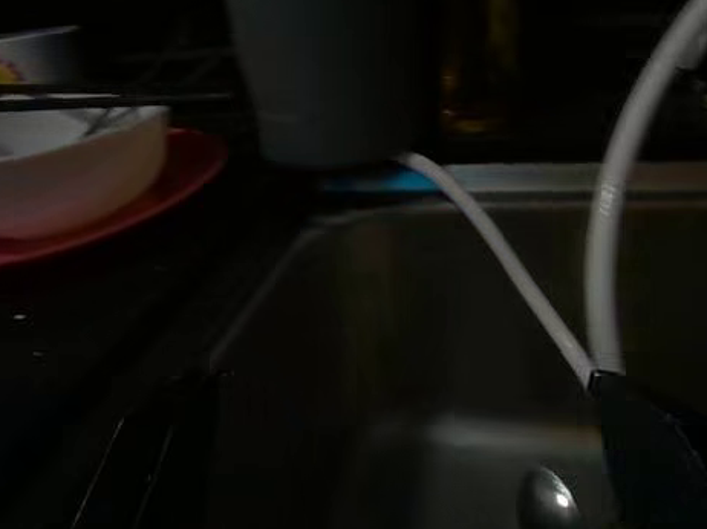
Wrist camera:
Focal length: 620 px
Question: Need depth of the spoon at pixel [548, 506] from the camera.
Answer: 15.2 inches

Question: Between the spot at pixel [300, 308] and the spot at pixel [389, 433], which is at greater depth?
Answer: The spot at pixel [389, 433]

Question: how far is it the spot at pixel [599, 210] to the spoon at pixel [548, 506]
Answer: 8.9 inches

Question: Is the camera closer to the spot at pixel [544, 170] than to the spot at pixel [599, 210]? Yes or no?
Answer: No

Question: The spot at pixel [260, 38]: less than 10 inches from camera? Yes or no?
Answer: No

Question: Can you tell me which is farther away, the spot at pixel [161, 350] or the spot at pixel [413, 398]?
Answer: The spot at pixel [413, 398]

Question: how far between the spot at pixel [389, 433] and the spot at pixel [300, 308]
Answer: 5.5 inches

